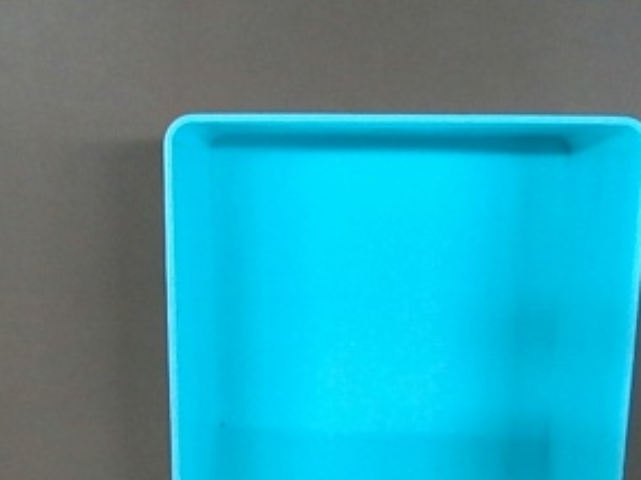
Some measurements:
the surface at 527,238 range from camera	528 mm
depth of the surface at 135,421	546 mm
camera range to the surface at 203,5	513 mm
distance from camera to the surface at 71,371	542 mm
